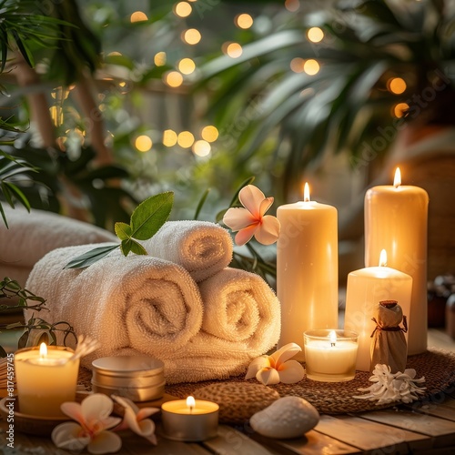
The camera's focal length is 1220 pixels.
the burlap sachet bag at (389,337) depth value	1.29 metres
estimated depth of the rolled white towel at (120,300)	1.25 metres
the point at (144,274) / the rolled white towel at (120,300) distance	0.04 metres
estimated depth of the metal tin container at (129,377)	1.18 metres
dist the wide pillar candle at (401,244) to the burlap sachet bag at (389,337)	0.18 metres
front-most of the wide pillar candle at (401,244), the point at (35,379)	The point at (35,379)
